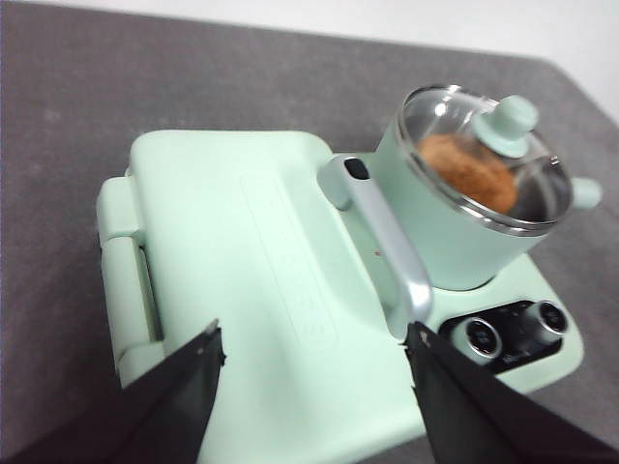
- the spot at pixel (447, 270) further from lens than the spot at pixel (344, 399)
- yep
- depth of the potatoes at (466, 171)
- 35.0 centimetres
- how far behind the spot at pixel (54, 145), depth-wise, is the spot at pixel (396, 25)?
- 33.3 centimetres
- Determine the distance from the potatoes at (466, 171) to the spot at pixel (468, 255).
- 6.8 centimetres
